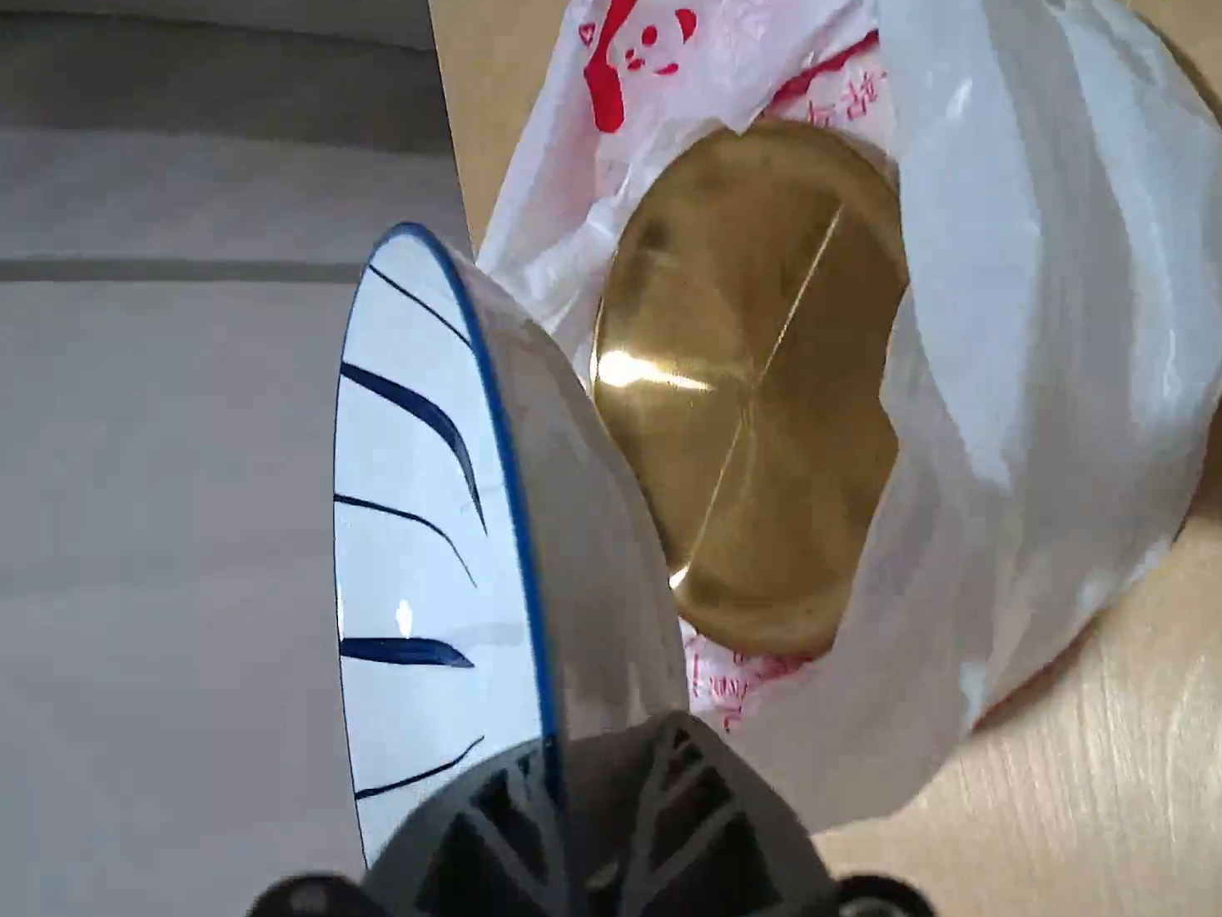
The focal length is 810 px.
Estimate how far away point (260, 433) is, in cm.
141.1
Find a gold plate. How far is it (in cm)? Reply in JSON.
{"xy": [755, 283], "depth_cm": 33.8}
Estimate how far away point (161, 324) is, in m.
1.366
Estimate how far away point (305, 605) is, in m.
1.552
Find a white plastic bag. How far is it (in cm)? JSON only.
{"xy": [1065, 335], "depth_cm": 15.6}
